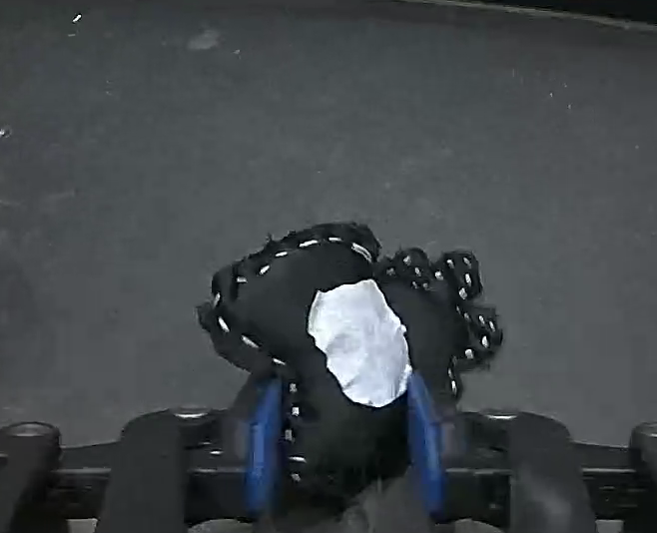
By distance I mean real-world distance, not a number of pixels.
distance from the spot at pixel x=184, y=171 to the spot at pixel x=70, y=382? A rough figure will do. Roughly 7 cm
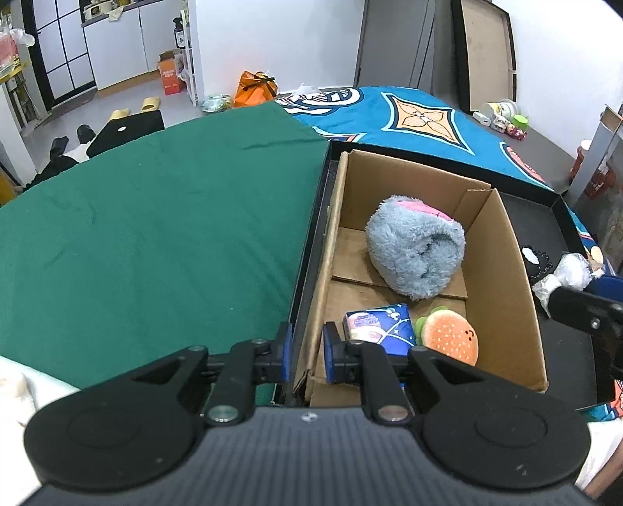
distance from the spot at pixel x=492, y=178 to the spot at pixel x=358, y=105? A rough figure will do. Roughly 31 cm
